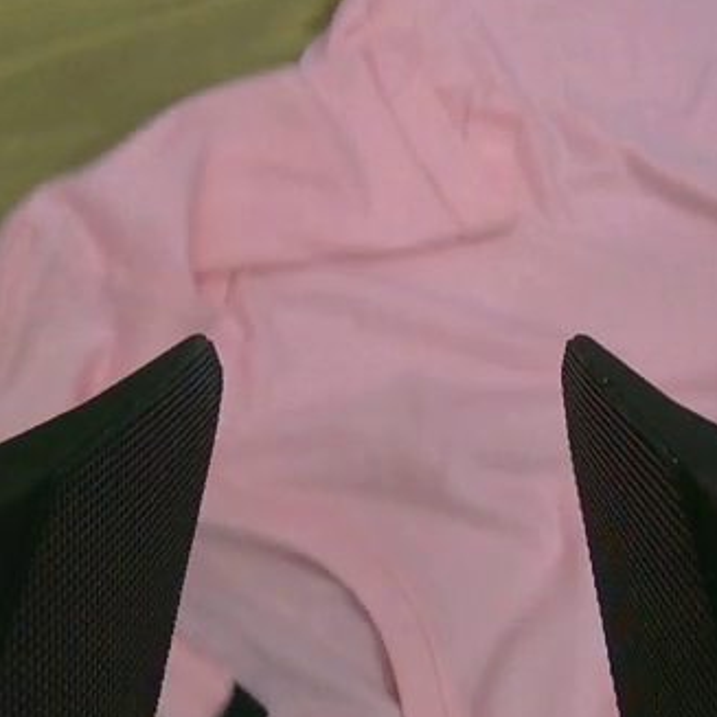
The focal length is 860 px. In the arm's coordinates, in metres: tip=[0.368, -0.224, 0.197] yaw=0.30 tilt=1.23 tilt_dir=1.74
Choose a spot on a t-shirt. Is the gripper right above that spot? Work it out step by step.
T-shirt: at (652, 95)
Going straight down, the gripper lands at: (234, 439)
Error right in the image ≈ 0.191 m
Error up in the image ≈ 0.171 m
Image right, in the arm's axes = (cos(yaw), sin(yaw)) = (cos(0.30), sin(0.30)) = (0.955, 0.296)
Image up, in the arm's axes = (-sin(yaw), cos(yaw)) = (-0.296, 0.955)
Move = error right * image right + error up * image up = 0.191 * (0.955, 0.296) + 0.171 * (-0.296, 0.955) = (0.132, 0.220) m
Target = tip + move = (0.368, -0.224) + (0.132, 0.220) = (0.500, -0.004) m
Length of the move = sqrt(0.132^2 + 0.220^2) = 0.257 m
Lined up (within 0.02 m)? 0.257 >= 0.02, so no
